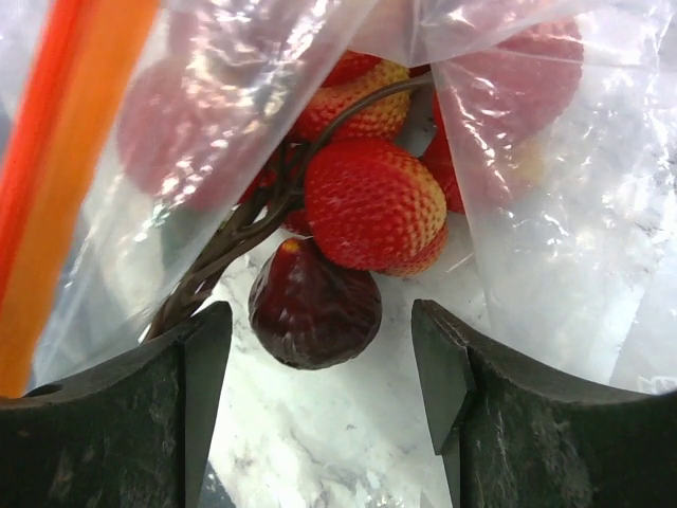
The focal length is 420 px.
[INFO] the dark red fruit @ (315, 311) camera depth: 14.1 cm
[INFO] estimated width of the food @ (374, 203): 4.4 cm
